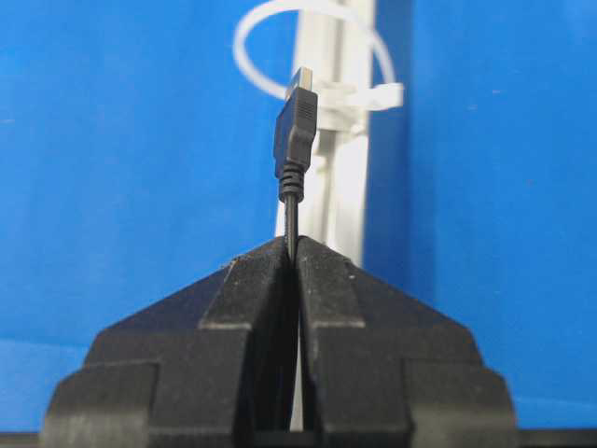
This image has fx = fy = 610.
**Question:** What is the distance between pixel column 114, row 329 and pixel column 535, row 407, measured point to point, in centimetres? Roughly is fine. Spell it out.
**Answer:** seventeen centimetres

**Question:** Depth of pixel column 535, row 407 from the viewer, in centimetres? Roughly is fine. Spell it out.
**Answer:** twenty-one centimetres

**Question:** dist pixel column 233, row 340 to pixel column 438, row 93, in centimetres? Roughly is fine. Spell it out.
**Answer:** twenty-one centimetres

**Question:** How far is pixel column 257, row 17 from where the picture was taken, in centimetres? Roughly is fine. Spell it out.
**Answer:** eighteen centimetres

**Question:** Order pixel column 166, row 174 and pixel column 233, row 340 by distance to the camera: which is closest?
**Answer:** pixel column 233, row 340

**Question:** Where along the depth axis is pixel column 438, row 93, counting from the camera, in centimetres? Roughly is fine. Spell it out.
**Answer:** twenty-six centimetres

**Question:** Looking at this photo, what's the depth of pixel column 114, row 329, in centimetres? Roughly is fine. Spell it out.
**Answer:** nine centimetres

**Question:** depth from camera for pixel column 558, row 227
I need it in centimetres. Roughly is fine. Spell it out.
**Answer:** twenty-four centimetres

